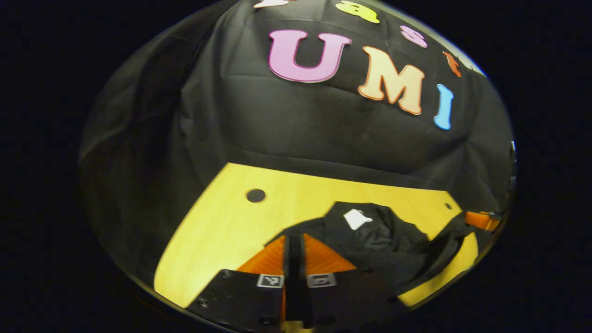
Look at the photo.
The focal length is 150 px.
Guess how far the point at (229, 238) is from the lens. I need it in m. 0.22
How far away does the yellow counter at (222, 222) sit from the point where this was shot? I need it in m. 0.25
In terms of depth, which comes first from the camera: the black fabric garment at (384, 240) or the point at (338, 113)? black fabric garment at (384, 240)
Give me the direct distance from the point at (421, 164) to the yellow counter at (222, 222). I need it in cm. 91
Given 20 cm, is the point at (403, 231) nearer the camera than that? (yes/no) no
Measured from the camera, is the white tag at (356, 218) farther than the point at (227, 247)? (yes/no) yes
